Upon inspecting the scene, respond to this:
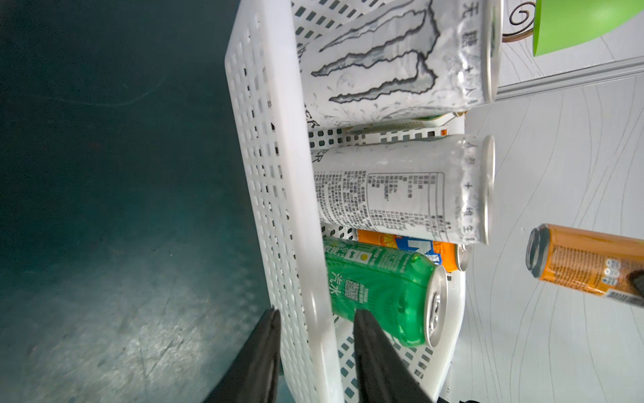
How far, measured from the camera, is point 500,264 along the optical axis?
664 millimetres

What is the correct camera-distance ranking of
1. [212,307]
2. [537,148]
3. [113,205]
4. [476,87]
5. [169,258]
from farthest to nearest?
[537,148] → [212,307] → [169,258] → [113,205] → [476,87]

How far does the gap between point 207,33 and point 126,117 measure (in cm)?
7.4

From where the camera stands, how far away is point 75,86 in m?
0.108

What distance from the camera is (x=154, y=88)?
0.131 m

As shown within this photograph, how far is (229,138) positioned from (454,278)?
0.296m

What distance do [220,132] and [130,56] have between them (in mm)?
57

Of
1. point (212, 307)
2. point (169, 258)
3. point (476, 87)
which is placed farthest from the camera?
point (212, 307)

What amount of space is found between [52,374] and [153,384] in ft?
0.157

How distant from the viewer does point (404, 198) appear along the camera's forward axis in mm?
116

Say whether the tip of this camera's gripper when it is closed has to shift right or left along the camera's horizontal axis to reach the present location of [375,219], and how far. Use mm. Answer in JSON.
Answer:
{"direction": "right", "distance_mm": 33}

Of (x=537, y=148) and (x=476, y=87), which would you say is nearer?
(x=476, y=87)

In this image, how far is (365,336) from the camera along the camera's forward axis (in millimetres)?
77

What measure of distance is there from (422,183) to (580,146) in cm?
81.1

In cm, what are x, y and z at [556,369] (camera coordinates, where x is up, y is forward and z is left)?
(-41.5, 57.0, -60.3)

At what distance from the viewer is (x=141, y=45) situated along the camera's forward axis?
0.126 metres

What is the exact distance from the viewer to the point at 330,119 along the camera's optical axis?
0.474 ft

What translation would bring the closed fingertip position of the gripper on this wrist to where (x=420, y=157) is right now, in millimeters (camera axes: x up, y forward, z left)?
(68, 19, -51)

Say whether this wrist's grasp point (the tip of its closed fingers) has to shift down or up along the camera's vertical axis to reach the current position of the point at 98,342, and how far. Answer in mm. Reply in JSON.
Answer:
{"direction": "down", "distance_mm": 23}

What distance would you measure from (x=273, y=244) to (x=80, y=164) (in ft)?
0.345

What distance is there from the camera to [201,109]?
0.491ft

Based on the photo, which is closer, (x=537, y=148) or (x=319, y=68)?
(x=319, y=68)

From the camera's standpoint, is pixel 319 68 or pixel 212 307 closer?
pixel 319 68

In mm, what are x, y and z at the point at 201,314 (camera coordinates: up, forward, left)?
(-77, 155, 81)

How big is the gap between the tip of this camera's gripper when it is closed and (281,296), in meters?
0.071

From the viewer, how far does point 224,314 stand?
0.167 metres

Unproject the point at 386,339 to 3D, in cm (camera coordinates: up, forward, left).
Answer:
(-4.5, 7.5, -2.2)
